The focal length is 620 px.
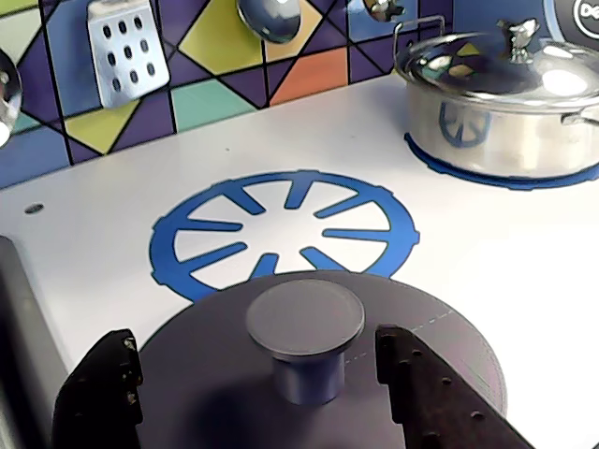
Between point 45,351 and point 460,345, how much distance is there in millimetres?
117

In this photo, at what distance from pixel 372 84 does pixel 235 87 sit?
0.283ft

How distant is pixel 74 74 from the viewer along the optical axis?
0.906 feet

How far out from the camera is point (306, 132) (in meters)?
0.304

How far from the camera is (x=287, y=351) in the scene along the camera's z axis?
0.420 feet

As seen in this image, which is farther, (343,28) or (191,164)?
(343,28)

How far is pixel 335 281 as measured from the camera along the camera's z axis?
189 mm

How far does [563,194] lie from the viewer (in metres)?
0.234

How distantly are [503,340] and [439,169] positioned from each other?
0.359 feet

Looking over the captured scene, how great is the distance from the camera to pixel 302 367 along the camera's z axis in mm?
133

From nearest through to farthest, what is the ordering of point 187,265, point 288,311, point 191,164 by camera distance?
point 288,311
point 187,265
point 191,164

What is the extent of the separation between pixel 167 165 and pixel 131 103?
1.64 inches

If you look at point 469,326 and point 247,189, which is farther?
point 247,189

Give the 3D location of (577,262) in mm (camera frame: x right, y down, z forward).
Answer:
(83, 13, 194)

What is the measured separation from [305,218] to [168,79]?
0.102 meters

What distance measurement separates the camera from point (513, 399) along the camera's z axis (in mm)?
145

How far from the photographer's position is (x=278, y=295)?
0.479 feet

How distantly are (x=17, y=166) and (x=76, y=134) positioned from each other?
0.031m

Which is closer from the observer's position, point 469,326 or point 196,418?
point 196,418

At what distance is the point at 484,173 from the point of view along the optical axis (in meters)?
0.245

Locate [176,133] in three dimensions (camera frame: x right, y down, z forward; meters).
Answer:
(-0.075, -0.045, 0.316)

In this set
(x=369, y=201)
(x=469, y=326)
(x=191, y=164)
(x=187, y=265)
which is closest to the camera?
(x=469, y=326)

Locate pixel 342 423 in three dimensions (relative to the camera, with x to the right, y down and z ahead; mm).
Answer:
(5, 46, 138)
